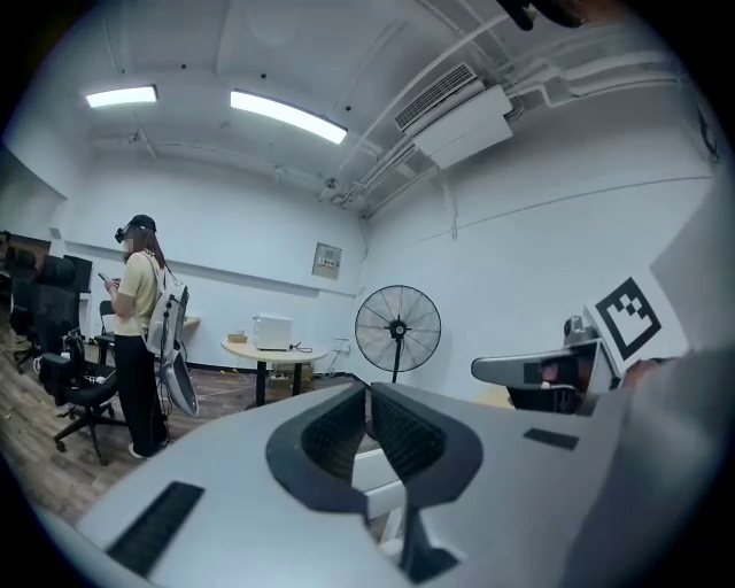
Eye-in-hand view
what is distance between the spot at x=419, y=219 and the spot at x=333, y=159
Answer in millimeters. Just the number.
1549
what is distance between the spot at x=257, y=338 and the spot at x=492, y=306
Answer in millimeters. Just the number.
1934
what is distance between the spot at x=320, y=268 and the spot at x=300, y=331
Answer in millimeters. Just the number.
1105
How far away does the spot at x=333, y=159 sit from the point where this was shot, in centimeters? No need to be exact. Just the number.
214
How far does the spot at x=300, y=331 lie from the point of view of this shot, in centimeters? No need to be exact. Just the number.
272
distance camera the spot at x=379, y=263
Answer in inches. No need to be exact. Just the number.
110
